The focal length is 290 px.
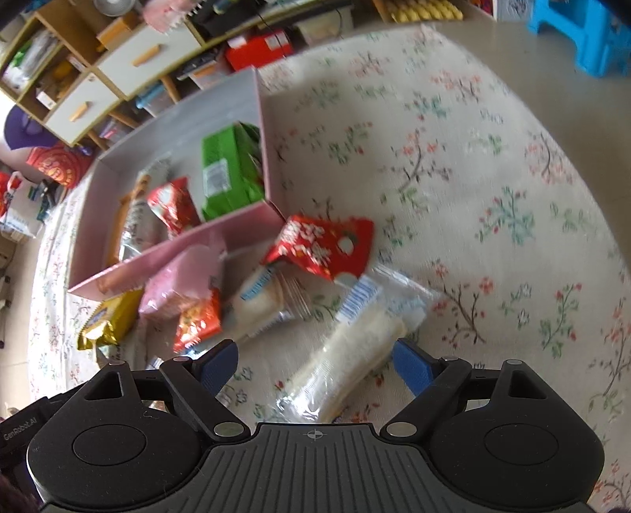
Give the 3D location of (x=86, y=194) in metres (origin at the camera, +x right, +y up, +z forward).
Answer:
(-0.288, 0.098, 0.276)

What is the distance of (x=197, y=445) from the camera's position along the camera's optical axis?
5.0cm

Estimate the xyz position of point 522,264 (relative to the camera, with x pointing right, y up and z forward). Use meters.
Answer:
(0.138, 0.005, 0.163)

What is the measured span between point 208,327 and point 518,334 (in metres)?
0.200

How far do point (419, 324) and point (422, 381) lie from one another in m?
0.082

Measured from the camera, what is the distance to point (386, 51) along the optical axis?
269 mm

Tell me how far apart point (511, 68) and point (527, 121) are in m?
0.755

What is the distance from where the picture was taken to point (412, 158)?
21.3cm

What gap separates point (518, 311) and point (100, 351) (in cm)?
32.4

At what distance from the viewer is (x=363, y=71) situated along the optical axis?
266mm

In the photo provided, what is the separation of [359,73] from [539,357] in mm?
313

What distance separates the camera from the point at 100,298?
0.260m

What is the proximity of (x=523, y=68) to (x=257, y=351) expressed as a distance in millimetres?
1048

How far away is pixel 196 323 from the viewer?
7.42 inches

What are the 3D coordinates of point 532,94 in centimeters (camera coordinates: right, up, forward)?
(60.8, 50.2, 54.5)

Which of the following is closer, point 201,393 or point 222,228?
point 201,393

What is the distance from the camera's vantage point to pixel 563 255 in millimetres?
152

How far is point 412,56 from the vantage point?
256mm

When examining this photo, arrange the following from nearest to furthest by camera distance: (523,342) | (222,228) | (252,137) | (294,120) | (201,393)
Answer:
(201,393) < (523,342) < (222,228) < (252,137) < (294,120)

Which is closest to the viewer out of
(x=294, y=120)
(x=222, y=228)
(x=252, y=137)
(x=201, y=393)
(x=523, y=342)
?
(x=201, y=393)

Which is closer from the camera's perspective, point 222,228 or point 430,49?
point 222,228

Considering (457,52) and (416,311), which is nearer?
(416,311)

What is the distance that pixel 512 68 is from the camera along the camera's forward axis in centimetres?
58.7
